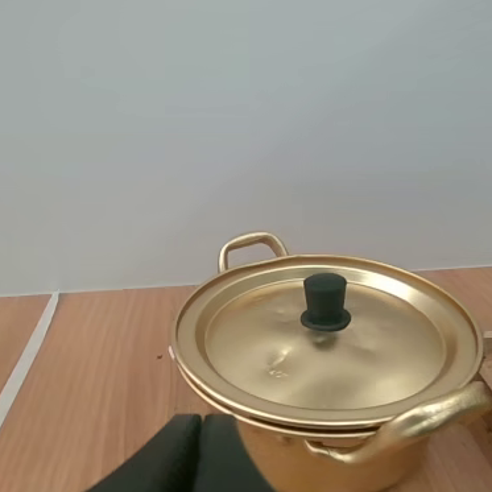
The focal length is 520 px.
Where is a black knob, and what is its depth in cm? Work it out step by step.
Pixel: (326, 301)
Edges: (325, 273), (325, 331)
Span in the image = 331 - 273 = 58 px
Real span ≈ 3.2 cm
Distance = focal length · real span / span in the image = 520 · 3.2 / 58 = 28.7 cm
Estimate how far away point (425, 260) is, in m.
0.504
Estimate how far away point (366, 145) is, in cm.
44.3
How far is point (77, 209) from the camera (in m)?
0.453
